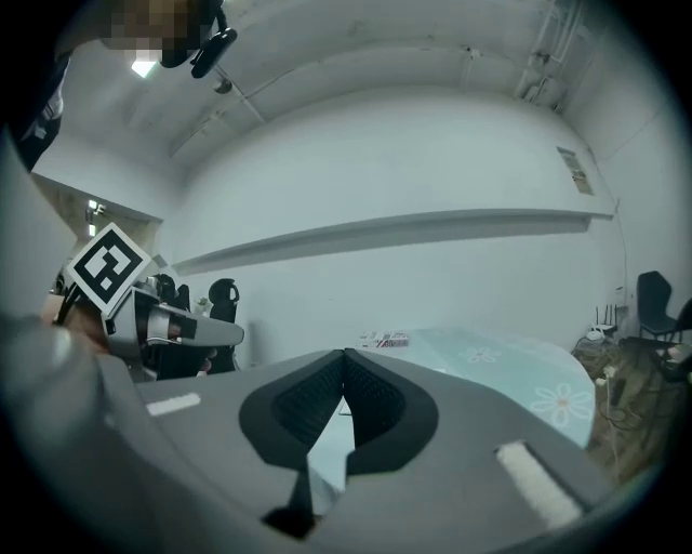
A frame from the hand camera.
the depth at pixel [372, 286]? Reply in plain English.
1127 mm or so.
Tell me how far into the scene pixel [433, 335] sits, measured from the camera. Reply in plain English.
Estimated at 811 mm.
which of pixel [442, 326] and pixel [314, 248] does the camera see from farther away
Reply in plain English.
Pixel [314, 248] is farther.
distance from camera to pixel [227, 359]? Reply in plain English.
The camera is 864 mm from pixel [227, 359].
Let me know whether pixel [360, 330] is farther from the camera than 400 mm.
yes
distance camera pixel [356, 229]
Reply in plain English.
Around 1175 mm.
